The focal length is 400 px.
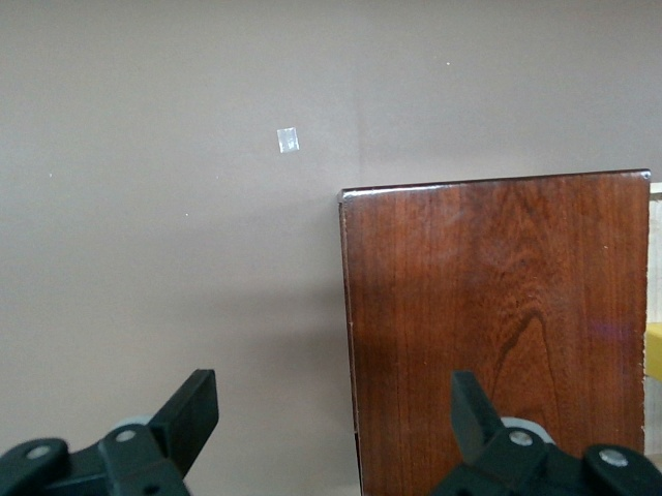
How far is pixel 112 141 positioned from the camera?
1.719 feet

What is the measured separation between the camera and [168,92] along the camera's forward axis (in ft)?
1.700

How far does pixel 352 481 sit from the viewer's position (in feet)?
1.914

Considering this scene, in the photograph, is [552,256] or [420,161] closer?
[552,256]

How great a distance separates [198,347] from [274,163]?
0.903ft

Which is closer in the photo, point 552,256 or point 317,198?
point 552,256

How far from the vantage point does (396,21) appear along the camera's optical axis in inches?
20.20

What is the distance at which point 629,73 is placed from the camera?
52.6 centimetres

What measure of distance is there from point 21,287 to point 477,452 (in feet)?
2.089

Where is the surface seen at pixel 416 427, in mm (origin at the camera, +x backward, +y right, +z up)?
(-353, 73, -155)

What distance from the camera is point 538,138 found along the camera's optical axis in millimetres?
533

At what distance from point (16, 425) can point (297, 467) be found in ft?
1.326

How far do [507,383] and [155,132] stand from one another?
0.504 meters

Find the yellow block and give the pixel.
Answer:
(654, 346)

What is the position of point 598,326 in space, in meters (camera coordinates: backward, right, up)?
(-0.343, 0.228, -0.064)

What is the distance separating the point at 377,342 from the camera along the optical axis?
0.343 metres

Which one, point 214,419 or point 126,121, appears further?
point 126,121

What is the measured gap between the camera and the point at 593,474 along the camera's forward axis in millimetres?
90
